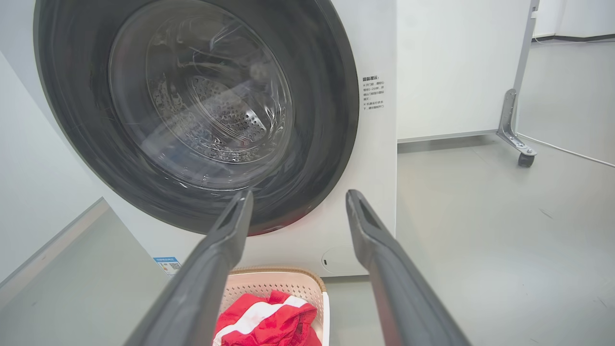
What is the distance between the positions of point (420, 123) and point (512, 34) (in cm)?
41.7

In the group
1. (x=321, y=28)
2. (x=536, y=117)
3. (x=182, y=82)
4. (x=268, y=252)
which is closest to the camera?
(x=321, y=28)

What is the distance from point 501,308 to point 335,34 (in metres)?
0.631

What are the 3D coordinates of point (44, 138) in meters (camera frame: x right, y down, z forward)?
(-1.011, -0.208, 0.866)

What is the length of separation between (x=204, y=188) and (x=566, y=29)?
121.28 inches

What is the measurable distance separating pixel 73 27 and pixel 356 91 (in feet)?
1.375

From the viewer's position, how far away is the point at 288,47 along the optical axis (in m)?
0.330

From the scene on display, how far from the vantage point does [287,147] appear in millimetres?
425

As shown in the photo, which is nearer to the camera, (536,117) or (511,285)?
(511,285)

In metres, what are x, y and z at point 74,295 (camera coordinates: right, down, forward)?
(-0.801, 0.355, 0.780)

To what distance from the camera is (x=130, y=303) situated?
2.339ft

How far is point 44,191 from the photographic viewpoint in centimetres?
89.6

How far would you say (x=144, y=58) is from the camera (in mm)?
377

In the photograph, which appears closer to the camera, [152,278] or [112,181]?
[112,181]

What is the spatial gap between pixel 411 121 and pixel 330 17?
848 millimetres

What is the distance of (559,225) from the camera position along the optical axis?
646mm

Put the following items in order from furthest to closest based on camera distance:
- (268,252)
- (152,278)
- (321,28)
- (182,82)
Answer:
(152,278) → (268,252) → (182,82) → (321,28)

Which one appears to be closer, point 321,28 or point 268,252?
point 321,28

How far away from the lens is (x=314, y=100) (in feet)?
1.191

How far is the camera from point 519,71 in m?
0.863

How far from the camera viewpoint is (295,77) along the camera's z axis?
35.4 centimetres

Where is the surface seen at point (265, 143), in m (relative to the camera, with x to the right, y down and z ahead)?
(-0.079, -0.093, 0.451)

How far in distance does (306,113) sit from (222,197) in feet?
0.747
